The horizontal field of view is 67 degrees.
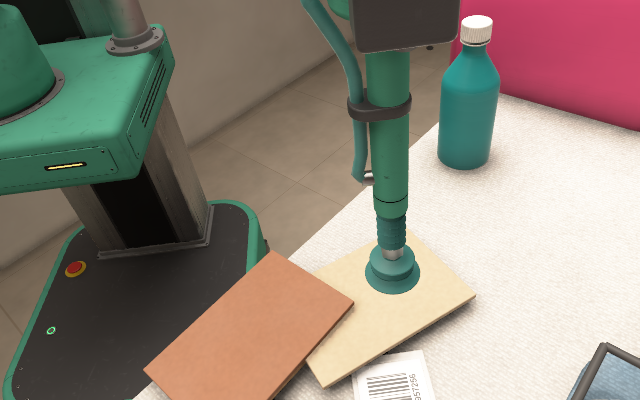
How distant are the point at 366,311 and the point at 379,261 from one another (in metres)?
0.14

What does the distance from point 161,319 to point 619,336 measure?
0.85m

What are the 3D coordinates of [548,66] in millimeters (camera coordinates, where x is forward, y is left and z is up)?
(578, -272, 159)

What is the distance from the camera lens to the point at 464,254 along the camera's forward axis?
45.7 centimetres

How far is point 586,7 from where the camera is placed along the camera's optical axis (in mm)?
514

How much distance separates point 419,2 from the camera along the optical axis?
141mm

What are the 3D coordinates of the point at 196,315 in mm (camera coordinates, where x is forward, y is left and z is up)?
(1000, 254, -238)

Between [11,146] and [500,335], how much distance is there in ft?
1.89

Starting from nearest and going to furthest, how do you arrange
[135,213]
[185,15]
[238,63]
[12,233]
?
[135,213] → [12,233] → [185,15] → [238,63]

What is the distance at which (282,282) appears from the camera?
43.1 cm

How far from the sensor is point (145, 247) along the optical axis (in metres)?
1.14

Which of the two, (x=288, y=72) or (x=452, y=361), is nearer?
(x=452, y=361)

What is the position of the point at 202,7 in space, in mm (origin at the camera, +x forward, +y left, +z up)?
(1702, 412, 674)

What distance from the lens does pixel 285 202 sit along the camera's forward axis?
5.279ft

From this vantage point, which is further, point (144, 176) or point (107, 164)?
point (144, 176)

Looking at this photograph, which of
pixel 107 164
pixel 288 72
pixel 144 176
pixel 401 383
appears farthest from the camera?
pixel 288 72

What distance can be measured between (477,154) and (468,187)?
3.7 cm

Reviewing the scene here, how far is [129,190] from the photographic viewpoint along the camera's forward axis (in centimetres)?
102.0

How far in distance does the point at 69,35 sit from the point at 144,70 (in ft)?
0.66

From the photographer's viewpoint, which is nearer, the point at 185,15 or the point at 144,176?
the point at 144,176

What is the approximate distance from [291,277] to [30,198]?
4.557ft

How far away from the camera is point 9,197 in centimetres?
146.1

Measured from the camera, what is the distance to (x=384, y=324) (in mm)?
395
